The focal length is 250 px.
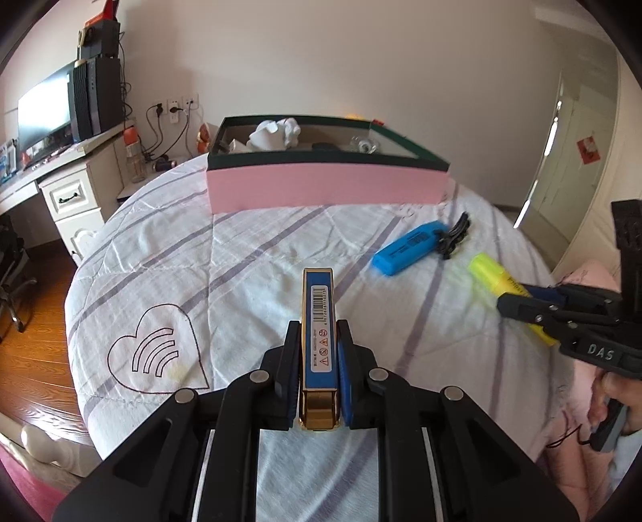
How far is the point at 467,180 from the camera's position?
180.9cm

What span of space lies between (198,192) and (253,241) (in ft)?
0.40

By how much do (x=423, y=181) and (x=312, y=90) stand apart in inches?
46.95

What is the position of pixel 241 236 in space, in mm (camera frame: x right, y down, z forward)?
(-62, -23, 201)

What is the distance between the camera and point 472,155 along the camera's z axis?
5.396 feet

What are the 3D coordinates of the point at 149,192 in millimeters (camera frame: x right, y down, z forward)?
(-210, -91, 251)

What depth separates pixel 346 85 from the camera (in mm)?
1122

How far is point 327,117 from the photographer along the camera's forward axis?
0.40 m

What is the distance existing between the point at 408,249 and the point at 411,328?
0.234ft

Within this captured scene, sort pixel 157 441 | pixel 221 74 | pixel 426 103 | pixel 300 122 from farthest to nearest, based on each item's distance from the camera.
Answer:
1. pixel 426 103
2. pixel 221 74
3. pixel 300 122
4. pixel 157 441

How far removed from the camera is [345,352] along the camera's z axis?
0.09 meters

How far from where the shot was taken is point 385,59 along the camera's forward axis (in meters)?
1.04

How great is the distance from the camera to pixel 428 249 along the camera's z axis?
0.20m

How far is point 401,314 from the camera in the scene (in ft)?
0.51

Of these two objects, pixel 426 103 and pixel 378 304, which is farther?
pixel 426 103

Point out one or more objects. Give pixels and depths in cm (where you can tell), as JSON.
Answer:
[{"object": "desk", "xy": [60, 161]}, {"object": "highlighter", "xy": [496, 277], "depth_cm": 15.7}]

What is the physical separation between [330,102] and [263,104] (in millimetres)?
372

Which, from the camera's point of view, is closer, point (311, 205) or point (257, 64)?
point (311, 205)
